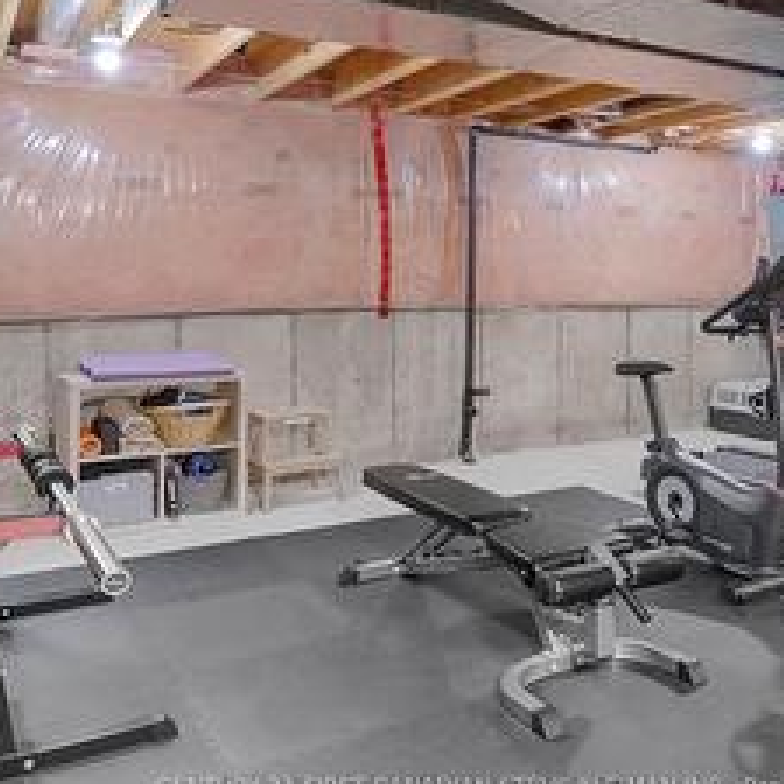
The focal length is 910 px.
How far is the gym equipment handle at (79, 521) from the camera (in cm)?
216.7
